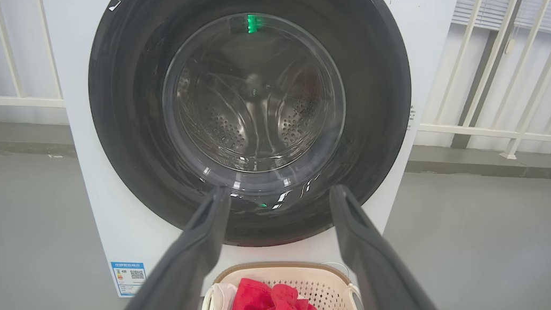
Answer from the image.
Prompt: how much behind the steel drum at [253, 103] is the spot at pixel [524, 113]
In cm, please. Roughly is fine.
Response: Around 91cm, I think.

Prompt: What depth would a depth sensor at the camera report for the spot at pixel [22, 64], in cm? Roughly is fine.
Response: It's 113cm away.

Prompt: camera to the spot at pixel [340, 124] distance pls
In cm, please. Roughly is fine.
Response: Approximately 46cm.

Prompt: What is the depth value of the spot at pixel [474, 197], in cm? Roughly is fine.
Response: It's roughly 118cm from the lens.

